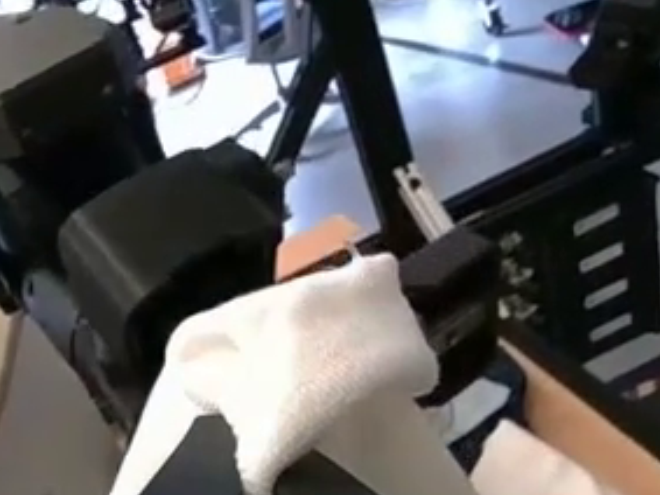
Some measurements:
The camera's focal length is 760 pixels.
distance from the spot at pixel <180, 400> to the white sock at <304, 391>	0.8 inches
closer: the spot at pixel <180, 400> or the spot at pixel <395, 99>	the spot at pixel <180, 400>
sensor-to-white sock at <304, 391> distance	3.7 inches
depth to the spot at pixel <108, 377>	8.5 inches
